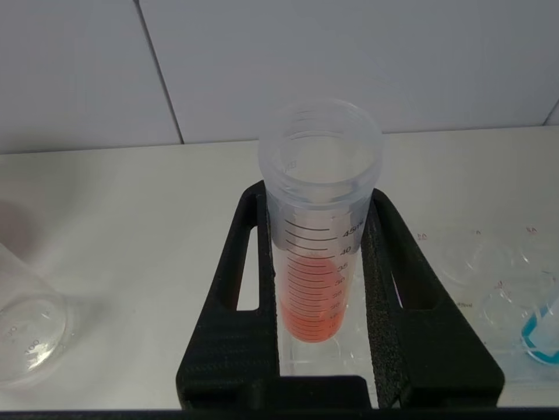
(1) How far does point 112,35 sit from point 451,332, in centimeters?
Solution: roughly 34.9 centimeters
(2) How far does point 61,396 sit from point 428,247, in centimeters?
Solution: roughly 30.8 centimeters
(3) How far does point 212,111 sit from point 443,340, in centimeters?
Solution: roughly 35.4 centimeters
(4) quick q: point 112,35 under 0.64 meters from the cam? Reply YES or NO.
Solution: YES
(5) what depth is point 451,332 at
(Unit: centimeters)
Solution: roughly 7.2 centimeters
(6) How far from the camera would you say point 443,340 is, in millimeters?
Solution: roughly 70 millimeters
